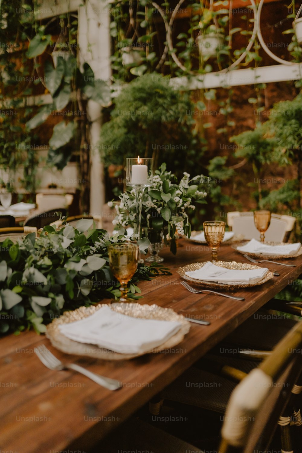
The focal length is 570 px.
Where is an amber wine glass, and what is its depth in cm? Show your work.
Location: (123, 264)
Edges: (123, 242), (123, 301)
Size in pixels = 301 - 242 = 59 px
Real size ≈ 15.3 cm
Distance from the camera = focal length · real size / size in pixels = 570 · 15.3 / 59 = 147.8 cm
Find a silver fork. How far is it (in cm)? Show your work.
Location: (61, 365)
Edges: (35, 352), (120, 387)
Size in pixels = √((120 - 35)² + (387 - 352)²) = 92 px
Real size ≈ 19.0 cm
Distance from the camera = focal length · real size / size in pixels = 570 · 19.0 / 92 = 117.7 cm
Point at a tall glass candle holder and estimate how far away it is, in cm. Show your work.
Location: (138, 184)
Edges: (138, 155), (139, 261)
Size in pixels = √((139 - 138)² + (261 - 155)²) = 106 px
Real size ≈ 36.2 cm
Distance from the camera = focal length · real size / size in pixels = 570 · 36.2 / 106 = 194.7 cm
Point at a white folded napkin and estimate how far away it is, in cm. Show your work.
Location: (120, 331)
Edges: (59, 327), (175, 332)
Size in pixels = √((175 - 59)² + (332 - 327)²) = 116 px
Real size ≈ 26.0 cm
Distance from the camera = focal length · real size / size in pixels = 570 · 26.0 / 116 = 127.8 cm
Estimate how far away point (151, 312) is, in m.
1.384
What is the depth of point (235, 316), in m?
1.459
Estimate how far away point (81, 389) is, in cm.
110.5
